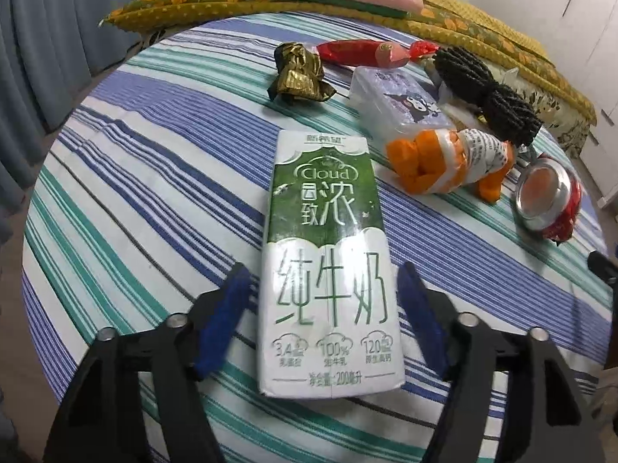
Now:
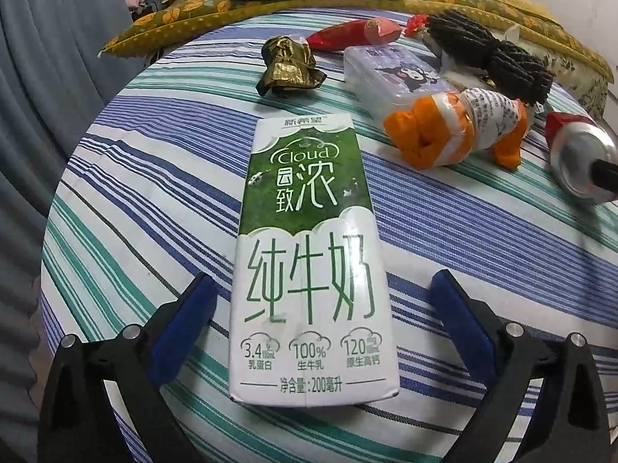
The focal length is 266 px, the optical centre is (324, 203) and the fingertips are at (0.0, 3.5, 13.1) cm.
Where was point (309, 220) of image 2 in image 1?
[332, 235]
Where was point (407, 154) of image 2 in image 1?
[404, 179]
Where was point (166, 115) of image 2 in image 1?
[169, 101]
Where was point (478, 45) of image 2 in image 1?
[478, 84]
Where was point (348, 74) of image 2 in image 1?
[354, 91]
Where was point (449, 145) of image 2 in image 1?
[443, 177]
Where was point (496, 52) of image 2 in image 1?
[494, 93]
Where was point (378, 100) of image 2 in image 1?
[382, 124]
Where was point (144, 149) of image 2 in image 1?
[145, 133]
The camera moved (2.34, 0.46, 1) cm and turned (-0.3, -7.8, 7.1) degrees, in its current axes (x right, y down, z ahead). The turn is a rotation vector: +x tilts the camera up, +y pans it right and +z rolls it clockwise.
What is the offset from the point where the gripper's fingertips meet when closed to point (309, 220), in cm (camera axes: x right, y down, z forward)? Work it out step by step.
Match in image 1: (332, 235)
Lens distortion: small
With the camera's turn undone = (332, 235) rotated by (0.3, 7.8, -7.1) degrees = (372, 231)
Parallax in x = 372 - 309 = 63 px
Pixels from centre = 372 - 324 = 48 px
Depth = (focal length · move right - pixels from centre · move ahead) / parallax = (266 · 2.34 - 48 · 1) / 63 = (622.44 - 48) / 63 = 574.44 / 63 = 9.1 cm
Right of the camera = (x - centre x) · depth / focal length = (309 - 324) · 9.1 / 266 = -0.5 cm
Down from the camera = (y - centre y) · depth / focal length = (220 - 203) · 9.1 / 266 = 0.6 cm
Offset = (right, down, depth) - fingertips = (-0.5, 0.6, 9.1) - (0.0, 3.5, 13.1) = (-0.5, -2.9, -4.0) cm
Between the fingers? no
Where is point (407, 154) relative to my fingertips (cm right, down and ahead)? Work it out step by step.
Match in image 1: (404, 179)
Lens distortion: small
With the camera's turn undone = (404, 179) rotated by (0.3, 7.8, -7.1) degrees = (441, 164)
Parallax in x = 441 - 407 = 34 px
Pixels from centre = 441 - 324 = 117 px
Depth = (focal length · move right - pixels from centre · move ahead) / parallax = (266 · 2.34 - 117 · 1) / 34 = (622.44 - 117) / 34 = 505.44 / 34 = 14.9 cm
Right of the camera ≈ 4.9 cm
Down from the camera ≈ -2.9 cm
Offset = (right, down, depth) - fingertips = (4.9, -2.9, 14.9) - (0.0, 3.5, 13.1) = (4.9, -6.4, 1.8) cm
Between the fingers? no
